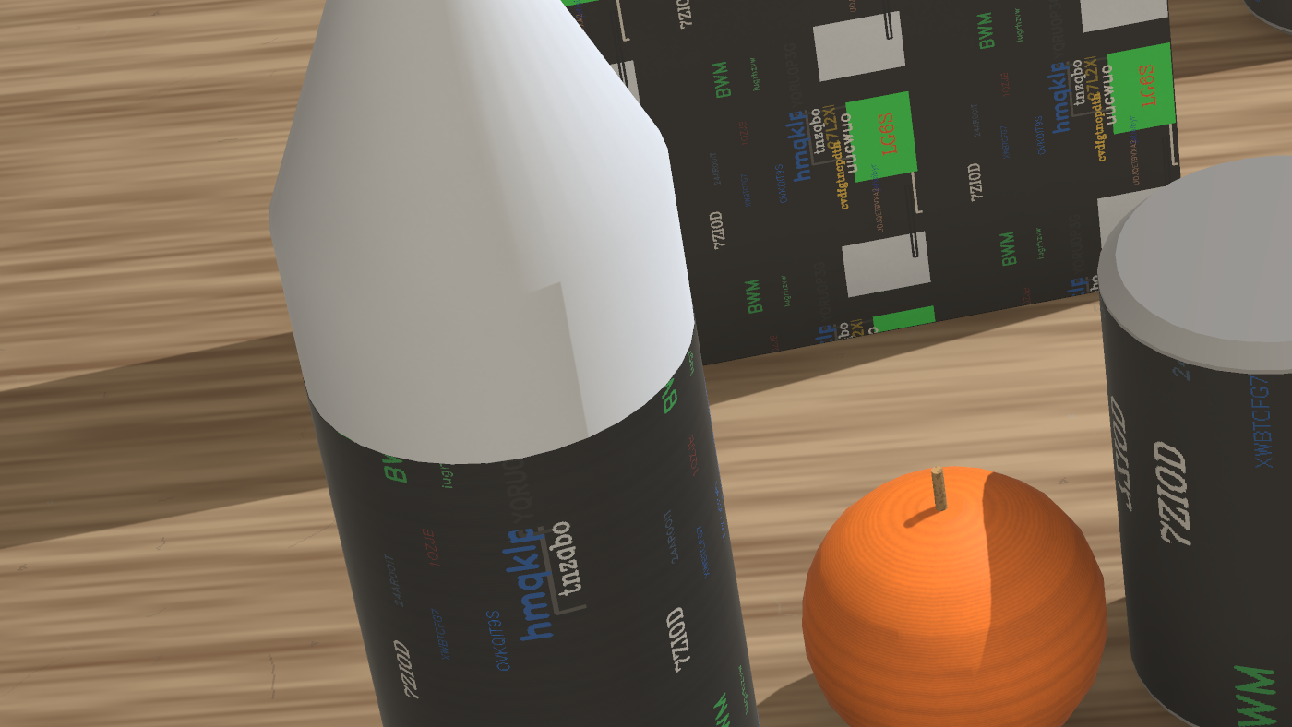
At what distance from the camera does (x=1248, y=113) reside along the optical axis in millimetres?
1104

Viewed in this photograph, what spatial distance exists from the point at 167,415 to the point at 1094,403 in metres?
0.23

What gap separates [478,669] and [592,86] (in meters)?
0.12

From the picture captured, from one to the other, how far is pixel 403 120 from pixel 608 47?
0.795 ft

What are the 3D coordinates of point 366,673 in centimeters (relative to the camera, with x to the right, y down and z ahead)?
(-6.4, 7.1, 97.0)

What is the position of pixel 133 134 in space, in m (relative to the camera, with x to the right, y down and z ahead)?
(-0.142, -0.064, 1.170)

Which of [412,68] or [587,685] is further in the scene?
[587,685]

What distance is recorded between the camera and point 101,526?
3.374 ft

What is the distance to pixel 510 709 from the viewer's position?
2.679 feet

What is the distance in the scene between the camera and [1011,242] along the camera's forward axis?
1.04 m

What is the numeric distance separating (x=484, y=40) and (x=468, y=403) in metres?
0.07

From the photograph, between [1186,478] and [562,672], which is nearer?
[562,672]

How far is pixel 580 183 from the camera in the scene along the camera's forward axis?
0.76 metres

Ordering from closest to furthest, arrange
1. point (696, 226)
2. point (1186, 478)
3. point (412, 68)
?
point (412, 68), point (1186, 478), point (696, 226)

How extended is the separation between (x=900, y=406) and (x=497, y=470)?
10.20 inches

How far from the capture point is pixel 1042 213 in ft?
3.39

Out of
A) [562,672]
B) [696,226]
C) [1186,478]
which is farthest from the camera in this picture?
[696,226]

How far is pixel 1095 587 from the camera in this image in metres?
0.90

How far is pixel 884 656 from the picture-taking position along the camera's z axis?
34.81 inches

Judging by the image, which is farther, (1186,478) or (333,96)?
(1186,478)

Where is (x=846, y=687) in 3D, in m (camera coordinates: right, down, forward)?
(0.043, 0.069, 0.895)

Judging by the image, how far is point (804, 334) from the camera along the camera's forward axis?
104.5 cm

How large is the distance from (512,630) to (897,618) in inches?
4.35
